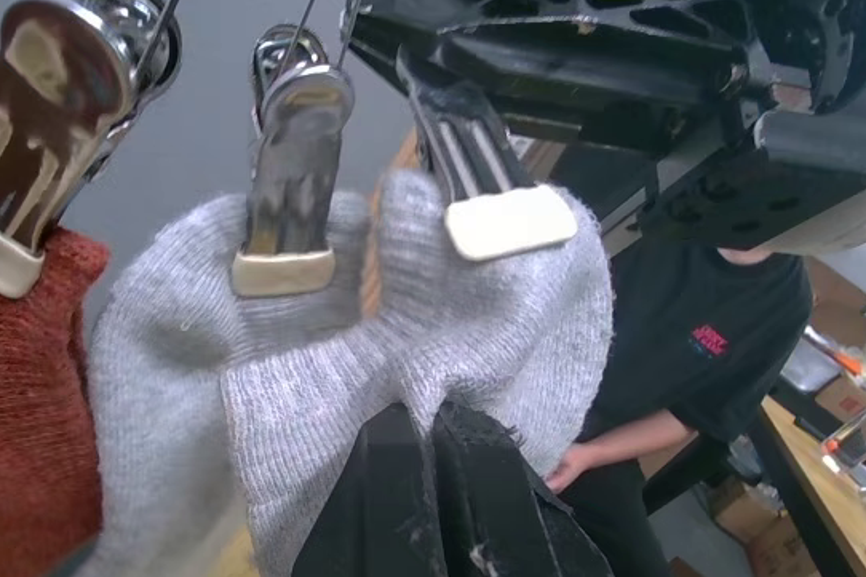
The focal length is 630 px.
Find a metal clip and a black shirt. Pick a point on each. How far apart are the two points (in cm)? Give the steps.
Metal clip: pixel (304, 96), depth ≈ 10.6 cm
Black shirt: pixel (710, 328), depth ≈ 94.6 cm
Difference in the image plane ≈ 54.0 cm
Depth difference = 94.6 − 10.6 = 84.0 cm
Distance = √(difference in the image plane² + depth difference²) = √(54.0² + 84.0²) = 99.9 cm
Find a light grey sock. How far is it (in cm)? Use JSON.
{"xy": [507, 336], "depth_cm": 9.5}
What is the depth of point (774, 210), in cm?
12.1
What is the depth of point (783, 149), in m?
0.104
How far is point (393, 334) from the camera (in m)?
0.108
